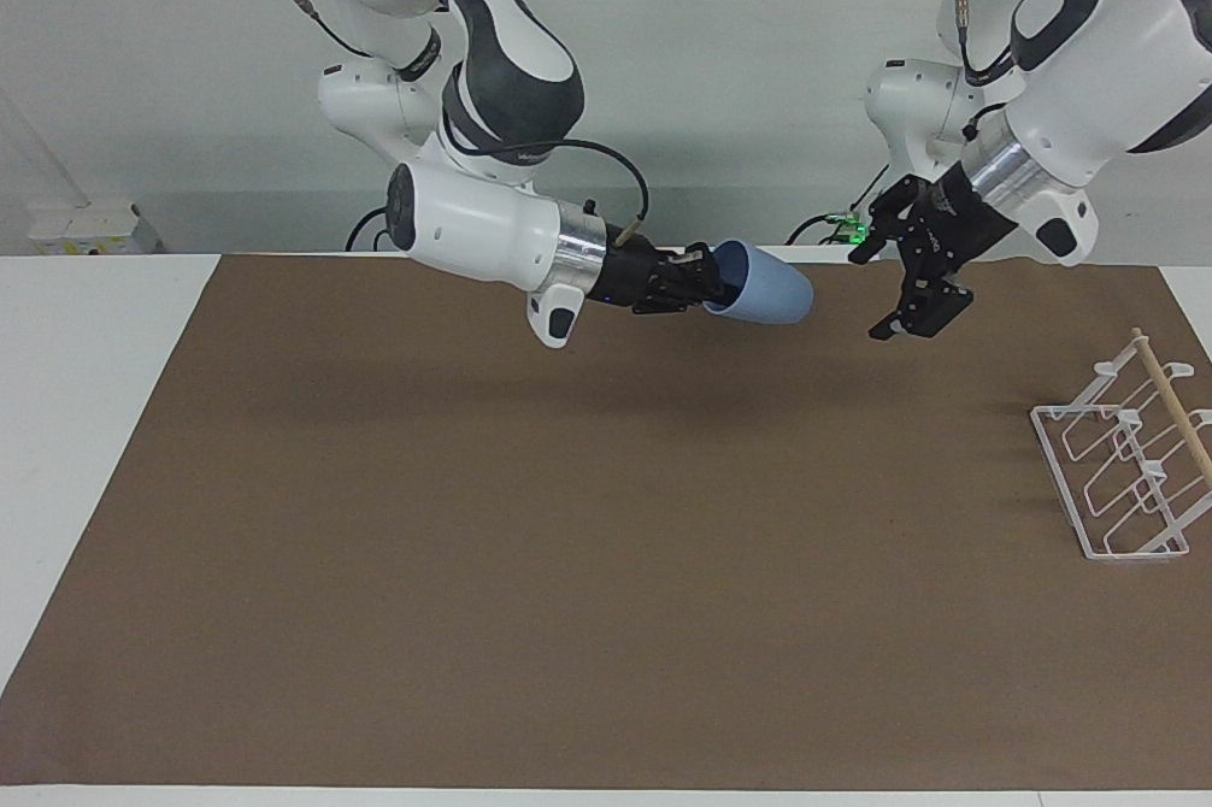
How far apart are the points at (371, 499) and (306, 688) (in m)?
0.240
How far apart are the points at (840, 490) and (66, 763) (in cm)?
92.7
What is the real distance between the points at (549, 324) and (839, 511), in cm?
49.1
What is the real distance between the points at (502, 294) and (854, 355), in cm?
56.6
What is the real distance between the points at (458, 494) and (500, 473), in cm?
6.0
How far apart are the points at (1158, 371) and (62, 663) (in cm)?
132.8
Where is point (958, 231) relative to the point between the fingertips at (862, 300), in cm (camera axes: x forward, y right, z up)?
-12.5, 4.6, 3.9
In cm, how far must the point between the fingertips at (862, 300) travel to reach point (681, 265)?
18.3
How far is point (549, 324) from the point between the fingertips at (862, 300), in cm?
30.8
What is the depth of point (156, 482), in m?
0.979
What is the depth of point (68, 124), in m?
1.683
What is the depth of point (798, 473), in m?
1.009
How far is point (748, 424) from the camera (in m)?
1.054
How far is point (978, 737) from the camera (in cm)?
81.1
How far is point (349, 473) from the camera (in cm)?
99.3
